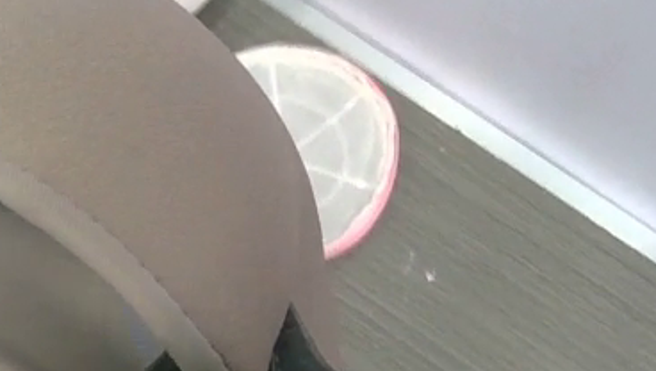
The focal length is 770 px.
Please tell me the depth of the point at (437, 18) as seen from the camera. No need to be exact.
55 cm
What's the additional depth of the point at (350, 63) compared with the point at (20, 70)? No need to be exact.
46 cm
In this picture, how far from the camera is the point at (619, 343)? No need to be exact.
53 cm
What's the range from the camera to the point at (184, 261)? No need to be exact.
10 cm
